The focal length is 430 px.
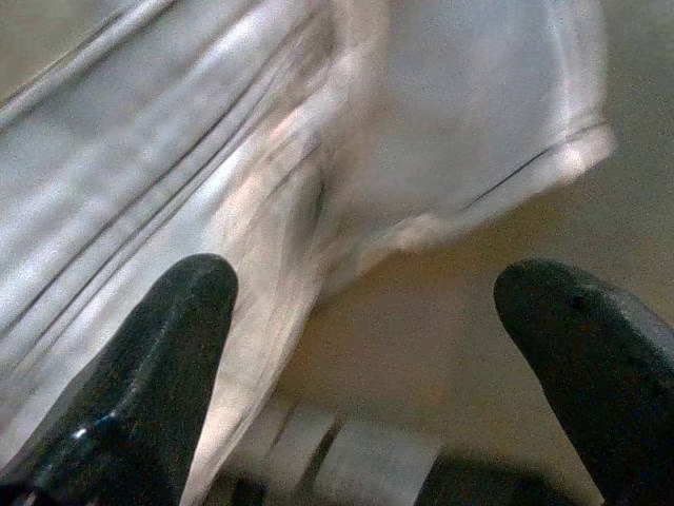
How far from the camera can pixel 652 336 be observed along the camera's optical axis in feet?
0.209

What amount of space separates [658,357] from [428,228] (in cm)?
18.0

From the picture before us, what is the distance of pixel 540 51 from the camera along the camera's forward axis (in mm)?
194

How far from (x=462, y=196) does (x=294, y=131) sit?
97 millimetres

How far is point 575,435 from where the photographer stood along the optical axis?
0.258 feet

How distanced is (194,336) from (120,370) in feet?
0.057

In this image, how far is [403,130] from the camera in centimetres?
21.9

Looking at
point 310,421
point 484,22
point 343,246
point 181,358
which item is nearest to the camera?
point 181,358

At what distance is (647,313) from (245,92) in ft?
0.624

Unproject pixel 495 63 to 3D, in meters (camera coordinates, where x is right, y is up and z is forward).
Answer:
(0.078, 0.088, 0.200)

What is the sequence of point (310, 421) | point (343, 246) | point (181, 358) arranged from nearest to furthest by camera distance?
point (181, 358), point (343, 246), point (310, 421)

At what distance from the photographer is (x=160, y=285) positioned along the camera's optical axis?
0.081 m

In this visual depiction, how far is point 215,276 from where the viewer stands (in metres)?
0.091

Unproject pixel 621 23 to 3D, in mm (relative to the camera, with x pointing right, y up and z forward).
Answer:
(130, 101, 186)

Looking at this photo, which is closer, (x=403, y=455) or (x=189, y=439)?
(x=189, y=439)

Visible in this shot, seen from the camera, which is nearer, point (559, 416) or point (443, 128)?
point (559, 416)

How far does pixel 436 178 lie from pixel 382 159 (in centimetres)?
3.1

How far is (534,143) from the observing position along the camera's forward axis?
8.31 inches

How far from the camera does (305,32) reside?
0.203m

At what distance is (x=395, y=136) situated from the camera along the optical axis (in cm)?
22.1

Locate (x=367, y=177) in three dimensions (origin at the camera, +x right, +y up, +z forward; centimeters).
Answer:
(1.8, 3.9, 23.2)

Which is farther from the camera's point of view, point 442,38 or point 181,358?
point 442,38

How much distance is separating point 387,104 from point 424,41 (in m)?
0.034
